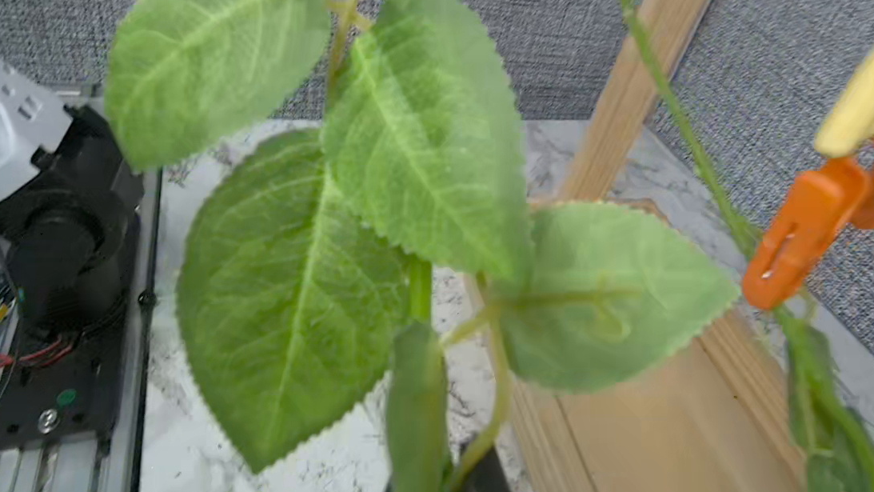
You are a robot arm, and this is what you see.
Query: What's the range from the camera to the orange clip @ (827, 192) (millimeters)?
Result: 177 mm.
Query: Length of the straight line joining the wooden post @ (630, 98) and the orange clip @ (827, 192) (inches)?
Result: Looks like 12.3 in.
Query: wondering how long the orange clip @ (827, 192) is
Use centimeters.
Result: Roughly 6.1 cm at its longest.
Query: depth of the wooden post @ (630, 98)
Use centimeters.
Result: About 48.1 cm from the camera.
